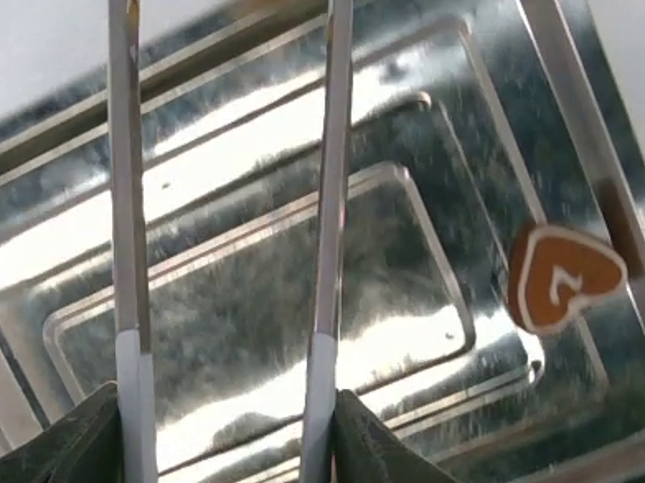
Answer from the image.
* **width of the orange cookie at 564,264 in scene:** 4.0 centimetres.
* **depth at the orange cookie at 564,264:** 29.2 centimetres.
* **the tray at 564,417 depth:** 31.4 centimetres.
